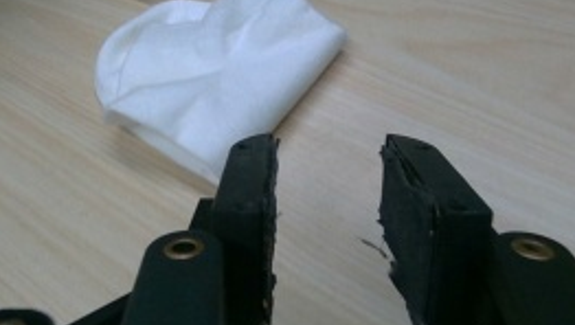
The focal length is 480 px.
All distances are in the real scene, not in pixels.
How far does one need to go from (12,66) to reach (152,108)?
4.27 inches

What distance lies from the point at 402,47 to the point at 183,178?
4.16 inches

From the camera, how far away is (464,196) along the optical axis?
7.4 cm

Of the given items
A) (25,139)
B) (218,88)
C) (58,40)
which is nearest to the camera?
(218,88)

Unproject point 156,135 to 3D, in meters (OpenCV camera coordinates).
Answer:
(-0.051, -0.011, 0.186)

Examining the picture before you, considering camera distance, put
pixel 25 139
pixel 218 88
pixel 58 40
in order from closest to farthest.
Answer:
pixel 218 88 → pixel 25 139 → pixel 58 40

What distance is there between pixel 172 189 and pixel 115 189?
24 millimetres

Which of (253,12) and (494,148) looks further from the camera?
(253,12)

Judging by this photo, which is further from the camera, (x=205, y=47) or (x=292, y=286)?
(x=205, y=47)

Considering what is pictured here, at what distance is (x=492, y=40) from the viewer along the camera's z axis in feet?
0.64

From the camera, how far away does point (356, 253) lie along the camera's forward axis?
0.16 meters

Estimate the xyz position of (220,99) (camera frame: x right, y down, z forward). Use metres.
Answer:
(-0.025, -0.024, 0.179)

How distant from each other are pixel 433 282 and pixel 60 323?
141 mm

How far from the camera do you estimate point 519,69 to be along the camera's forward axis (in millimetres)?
185

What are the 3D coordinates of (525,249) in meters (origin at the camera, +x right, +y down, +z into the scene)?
(0.035, 0.013, 0.070)

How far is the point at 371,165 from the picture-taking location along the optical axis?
175 mm

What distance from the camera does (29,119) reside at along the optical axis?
0.703 ft

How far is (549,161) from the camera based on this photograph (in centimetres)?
16.5

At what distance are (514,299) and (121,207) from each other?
15.4 centimetres

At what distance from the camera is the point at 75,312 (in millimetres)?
166

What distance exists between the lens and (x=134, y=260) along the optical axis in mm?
173

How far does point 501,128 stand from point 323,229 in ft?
0.25

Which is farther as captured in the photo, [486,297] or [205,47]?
[205,47]
